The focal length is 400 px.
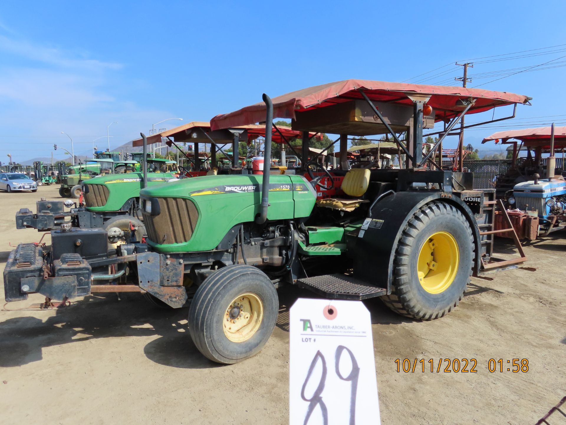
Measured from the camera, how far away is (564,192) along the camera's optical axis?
29.4 feet

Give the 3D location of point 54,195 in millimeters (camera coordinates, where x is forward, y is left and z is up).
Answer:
(23625, 13407, 1011)

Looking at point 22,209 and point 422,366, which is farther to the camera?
point 22,209

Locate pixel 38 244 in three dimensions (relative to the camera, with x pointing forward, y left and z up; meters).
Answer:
(4.01, 2.44, -0.32)

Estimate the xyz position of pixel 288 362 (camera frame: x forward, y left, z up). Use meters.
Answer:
(3.45, -0.04, -1.29)

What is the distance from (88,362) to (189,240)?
134 cm

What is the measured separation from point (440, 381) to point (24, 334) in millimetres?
3921

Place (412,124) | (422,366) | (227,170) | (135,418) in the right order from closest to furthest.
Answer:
(135,418), (422,366), (412,124), (227,170)

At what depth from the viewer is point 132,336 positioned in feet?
13.1

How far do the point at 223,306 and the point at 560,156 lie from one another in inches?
979

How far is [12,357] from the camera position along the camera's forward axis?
3533 millimetres

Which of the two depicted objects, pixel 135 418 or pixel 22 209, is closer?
pixel 135 418

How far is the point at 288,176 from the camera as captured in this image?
4156mm

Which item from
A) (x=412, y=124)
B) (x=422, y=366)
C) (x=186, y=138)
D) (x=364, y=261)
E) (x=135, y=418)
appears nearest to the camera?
(x=135, y=418)

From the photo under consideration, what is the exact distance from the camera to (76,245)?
356cm

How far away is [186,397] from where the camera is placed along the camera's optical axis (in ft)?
9.52

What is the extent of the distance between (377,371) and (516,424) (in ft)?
3.29

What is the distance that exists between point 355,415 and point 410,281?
7.91 feet

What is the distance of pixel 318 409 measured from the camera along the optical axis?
1.72 metres

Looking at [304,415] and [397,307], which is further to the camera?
[397,307]

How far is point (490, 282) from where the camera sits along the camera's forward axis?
5.77 meters

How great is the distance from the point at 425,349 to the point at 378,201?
1618 millimetres

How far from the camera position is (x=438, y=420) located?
8.71 ft
